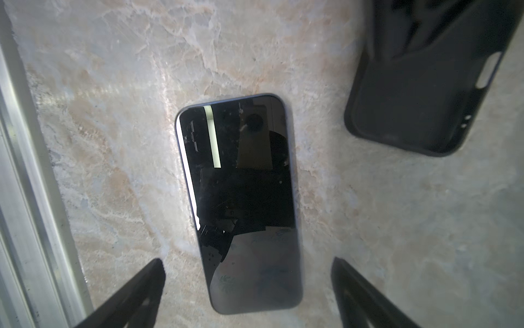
L/R of the black phone case @ x=425, y=85 w.r.t. gripper	right
